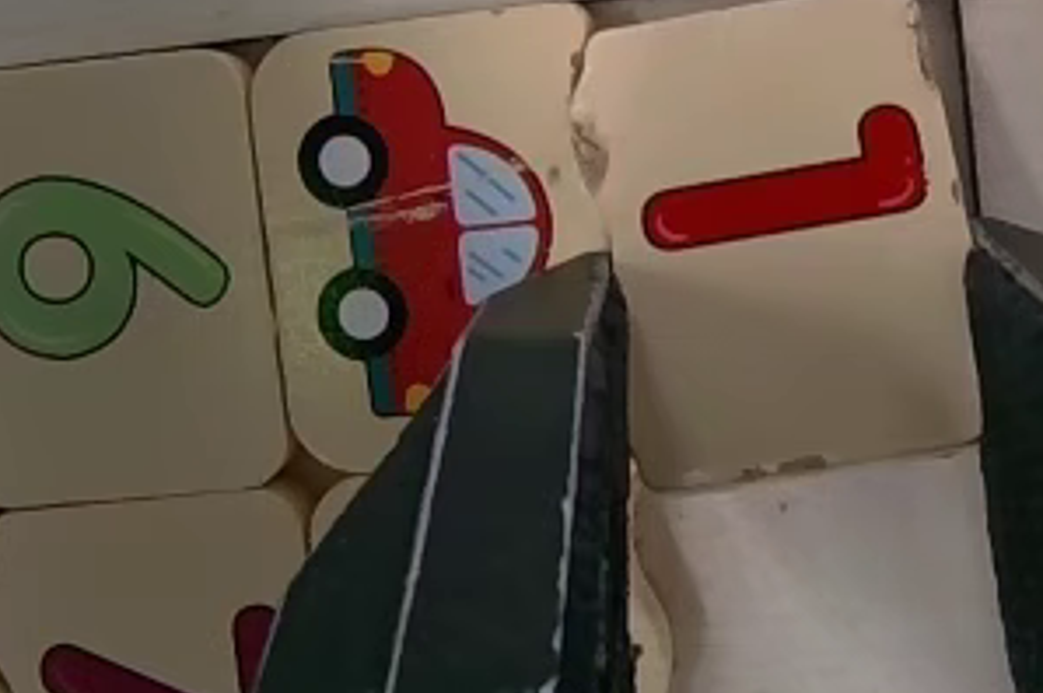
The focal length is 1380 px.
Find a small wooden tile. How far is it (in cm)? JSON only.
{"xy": [418, 169], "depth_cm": 11.0}
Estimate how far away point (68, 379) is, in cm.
11.3
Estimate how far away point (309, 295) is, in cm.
11.1
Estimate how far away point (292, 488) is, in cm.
11.3
